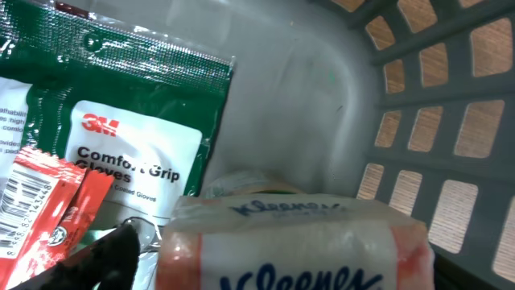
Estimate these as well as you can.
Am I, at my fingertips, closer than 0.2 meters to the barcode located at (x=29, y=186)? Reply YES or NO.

YES

